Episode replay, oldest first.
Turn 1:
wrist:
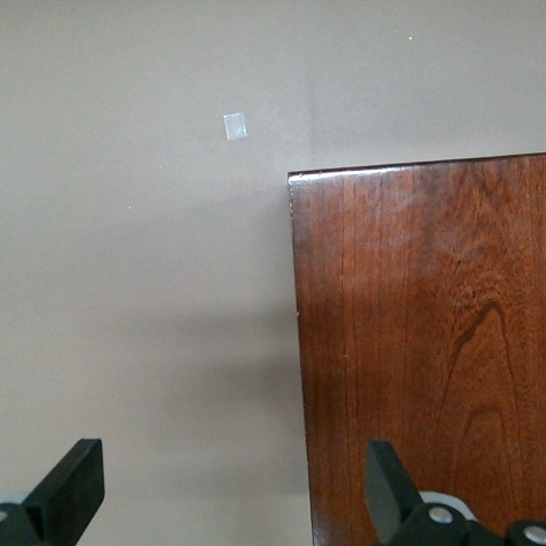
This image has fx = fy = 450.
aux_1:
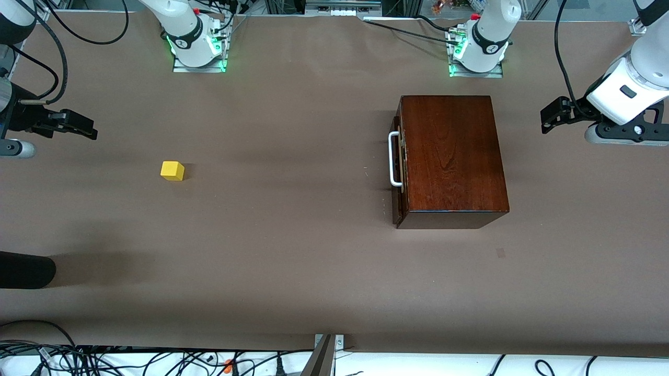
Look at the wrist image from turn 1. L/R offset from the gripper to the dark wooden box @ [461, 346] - 0.172 m right
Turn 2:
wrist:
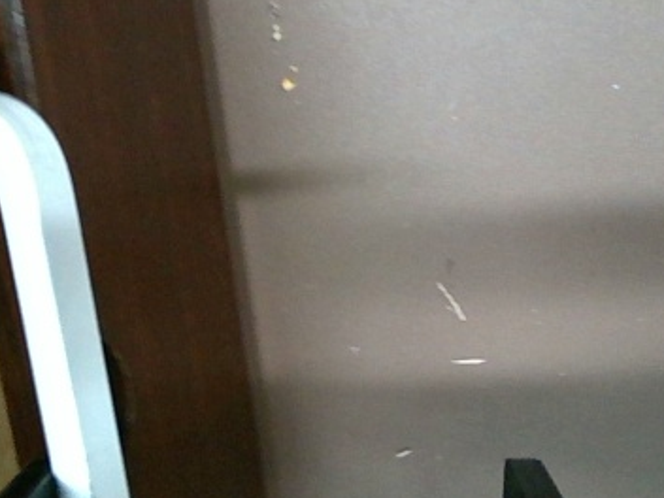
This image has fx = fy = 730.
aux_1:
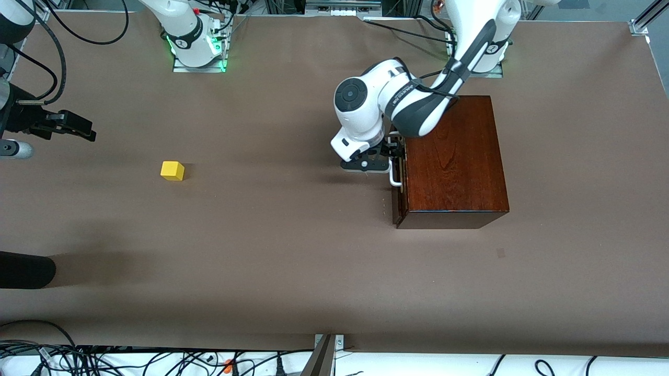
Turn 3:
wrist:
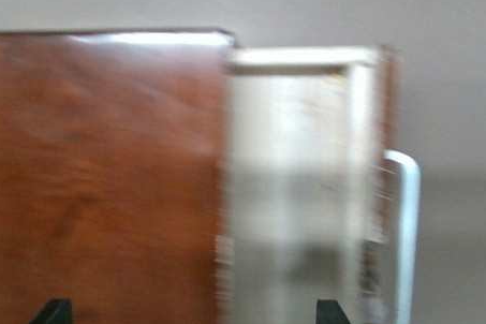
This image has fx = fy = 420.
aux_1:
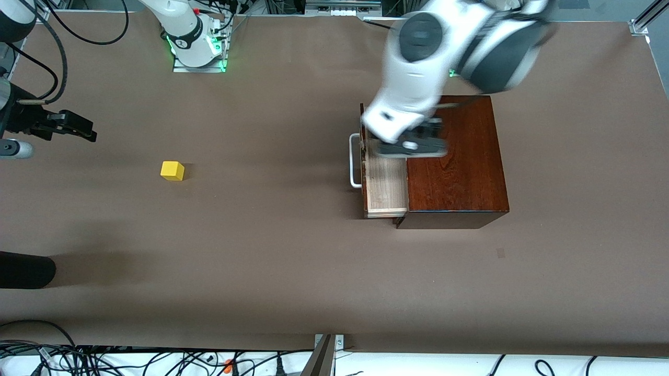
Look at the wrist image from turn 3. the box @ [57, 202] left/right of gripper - left
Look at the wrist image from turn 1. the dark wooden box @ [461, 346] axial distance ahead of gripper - 0.202 m
